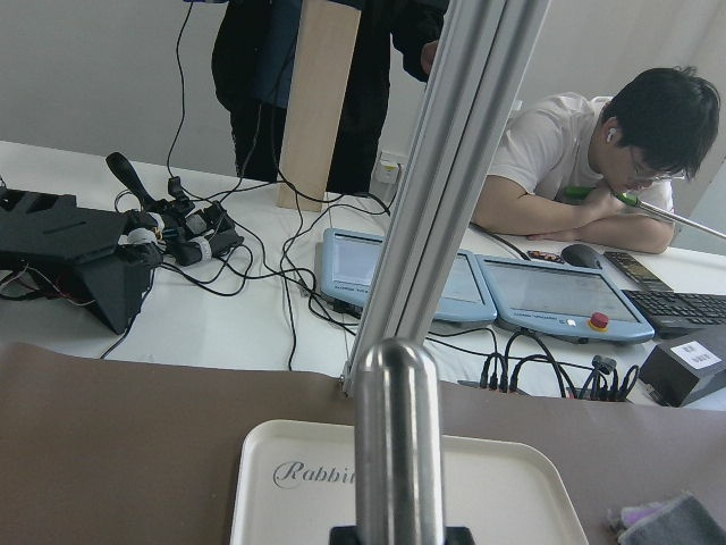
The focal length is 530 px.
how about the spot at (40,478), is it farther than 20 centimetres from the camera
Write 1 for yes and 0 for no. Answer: 1
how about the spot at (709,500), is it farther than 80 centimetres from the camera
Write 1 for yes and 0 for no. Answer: 0
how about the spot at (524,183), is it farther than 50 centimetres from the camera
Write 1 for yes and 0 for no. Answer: 1
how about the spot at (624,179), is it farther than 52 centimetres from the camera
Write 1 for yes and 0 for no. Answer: 1
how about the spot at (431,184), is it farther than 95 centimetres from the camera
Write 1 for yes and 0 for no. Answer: 0
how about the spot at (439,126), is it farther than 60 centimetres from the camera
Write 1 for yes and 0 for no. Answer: 0
